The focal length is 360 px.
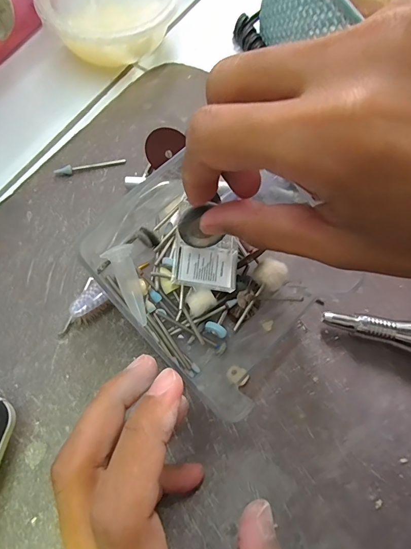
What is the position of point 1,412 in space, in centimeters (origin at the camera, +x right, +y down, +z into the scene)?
(-9.2, 6.2, 15.4)

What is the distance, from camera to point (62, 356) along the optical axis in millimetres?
198

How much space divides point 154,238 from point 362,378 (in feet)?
0.461

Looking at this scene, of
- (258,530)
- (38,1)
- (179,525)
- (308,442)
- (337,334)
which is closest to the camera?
(258,530)

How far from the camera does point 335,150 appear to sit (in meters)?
0.097

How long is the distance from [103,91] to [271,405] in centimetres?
25.6

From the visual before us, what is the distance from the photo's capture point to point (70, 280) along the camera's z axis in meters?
0.214

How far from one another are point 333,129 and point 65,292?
0.171 meters

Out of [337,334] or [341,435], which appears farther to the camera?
[337,334]

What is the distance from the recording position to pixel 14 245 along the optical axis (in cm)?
21.9

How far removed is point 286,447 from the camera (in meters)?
0.194

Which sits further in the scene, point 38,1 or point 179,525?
point 38,1

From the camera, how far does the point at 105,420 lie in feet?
0.418

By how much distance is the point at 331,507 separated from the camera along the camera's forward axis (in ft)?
0.609

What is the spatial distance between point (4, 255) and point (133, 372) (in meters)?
0.132

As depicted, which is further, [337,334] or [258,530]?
[337,334]

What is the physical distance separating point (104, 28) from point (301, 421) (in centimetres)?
27.6

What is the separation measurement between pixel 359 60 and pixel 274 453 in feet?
0.574

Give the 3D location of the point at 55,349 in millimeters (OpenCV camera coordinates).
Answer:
(-86, 43, 199)

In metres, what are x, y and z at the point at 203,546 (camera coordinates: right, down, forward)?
(-0.001, 0.131, 0.172)

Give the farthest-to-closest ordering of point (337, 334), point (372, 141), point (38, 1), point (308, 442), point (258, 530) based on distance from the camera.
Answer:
point (38, 1) > point (337, 334) > point (308, 442) > point (258, 530) > point (372, 141)

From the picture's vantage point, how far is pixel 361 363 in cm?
21.6

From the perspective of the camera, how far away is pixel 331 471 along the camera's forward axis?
19.2cm
